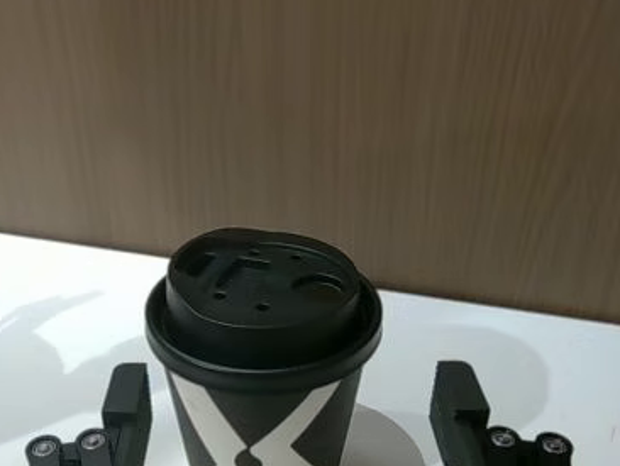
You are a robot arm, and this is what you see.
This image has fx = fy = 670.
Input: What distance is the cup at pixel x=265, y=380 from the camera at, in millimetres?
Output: 213 millimetres.
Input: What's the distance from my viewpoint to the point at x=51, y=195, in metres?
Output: 0.481 metres.
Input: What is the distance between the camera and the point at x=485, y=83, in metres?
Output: 0.375 metres.
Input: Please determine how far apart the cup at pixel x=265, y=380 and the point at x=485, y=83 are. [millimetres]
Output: 233 millimetres.
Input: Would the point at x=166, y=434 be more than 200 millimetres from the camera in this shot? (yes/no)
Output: Yes.
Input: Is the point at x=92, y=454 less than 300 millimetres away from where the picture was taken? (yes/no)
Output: Yes.
